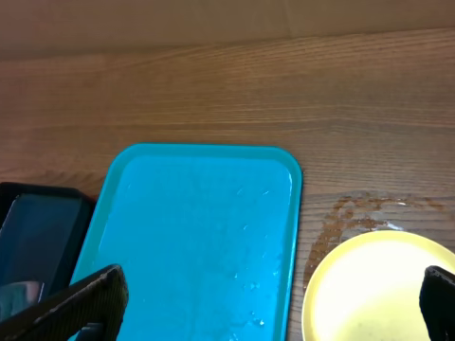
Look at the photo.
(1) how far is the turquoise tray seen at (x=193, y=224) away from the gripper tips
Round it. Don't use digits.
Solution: thirty-five centimetres
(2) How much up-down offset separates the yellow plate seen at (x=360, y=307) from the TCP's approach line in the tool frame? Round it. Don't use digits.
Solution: down twenty centimetres
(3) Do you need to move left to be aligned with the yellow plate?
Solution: no
